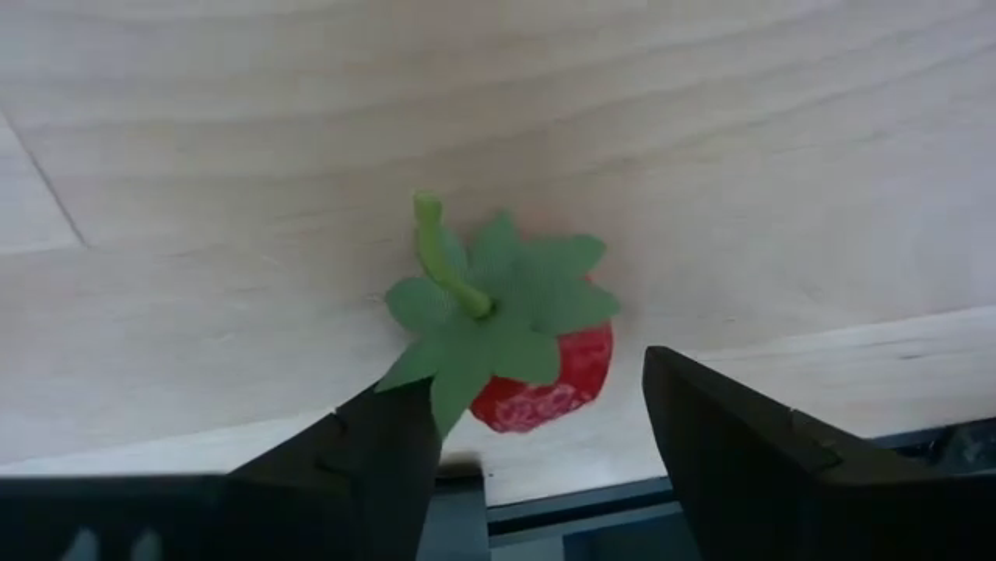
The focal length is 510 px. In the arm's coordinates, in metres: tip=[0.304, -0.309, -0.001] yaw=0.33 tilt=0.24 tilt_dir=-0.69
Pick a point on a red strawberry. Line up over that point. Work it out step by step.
Red strawberry: pixel (543, 374)
Going straight down, the gripper lands at: (548, 373)
Gap right in the image ≈ -0.006 m
Gap up in the image ≈ 0.021 m
Image right, in the arm's axes = (cos(yaw), sin(yaw)) = (cos(0.33), sin(0.33)) = (0.946, 0.324)
Image up, in the arm's axes = (-sin(yaw), cos(yaw)) = (-0.324, 0.946)
Move = gap right × image right + gap up × image up = -0.006 × (0.946, 0.324) + 0.021 × (-0.324, 0.946) = (-0.012, 0.018) m
Goal = tip + move = (0.304, -0.309) + (-0.012, 0.018) = (0.292, -0.291) m
Distance to move = √((-0.012)² + 0.018²) = 0.022 m
Lined up already (within 0.02 m)? 0.022 ≥ 0.02, so no
